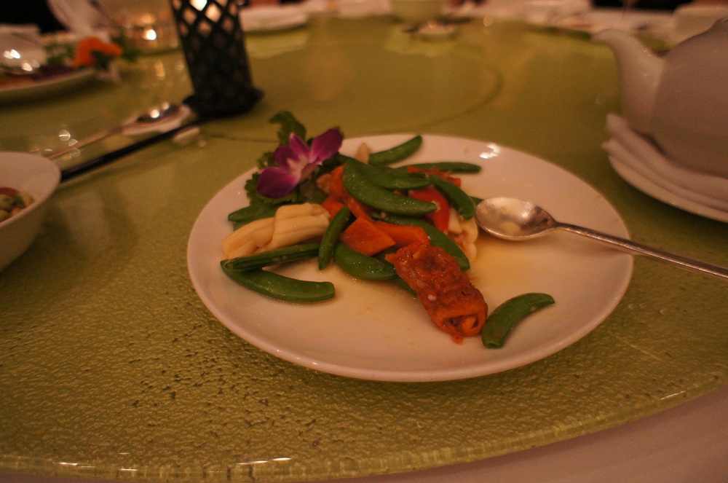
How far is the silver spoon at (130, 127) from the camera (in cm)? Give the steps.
Edges: (54, 159), (183, 104)
True size parallel to the image plane ≈ 14.1 cm
Apparent size = √((183 − 54)² + (159 − 104)²) = 140 px
Focal length ≈ 480 px
Distance from the camera = focal length × true size / apparent size = 480 × 14.1 / 140 = 48.3 cm
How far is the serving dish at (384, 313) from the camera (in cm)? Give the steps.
Edges: (200, 299), (622, 217)
True size parallel to the image plane ≈ 28.7 cm
Apparent size = √((622 − 200)² + (299 − 217)²) = 430 px
Distance from the camera = focal length × true size / apparent size = 480 × 28.7 / 430 = 32.0 cm
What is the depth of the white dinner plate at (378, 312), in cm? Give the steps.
Edges: (203, 304), (623, 219)
True size parallel to the image plane ≈ 28.6 cm
Apparent size = √((623 − 203)² + (304 − 219)²) = 429 px
Distance from the camera = focal length × true size / apparent size = 480 × 28.6 / 429 = 32.0 cm
